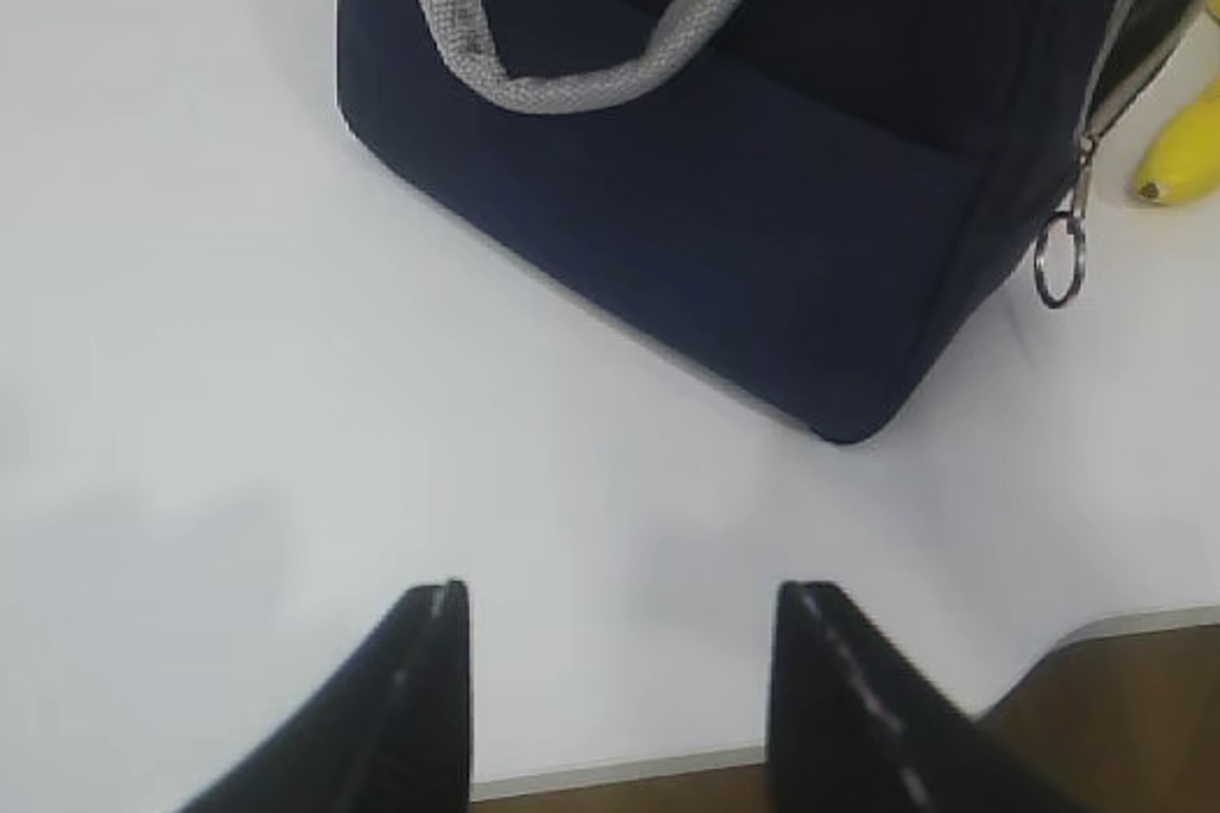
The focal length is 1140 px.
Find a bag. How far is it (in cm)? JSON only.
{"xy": [774, 94], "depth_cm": 27.4}
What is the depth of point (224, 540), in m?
0.31
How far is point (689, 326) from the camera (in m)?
0.34
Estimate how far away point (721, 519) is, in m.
0.32
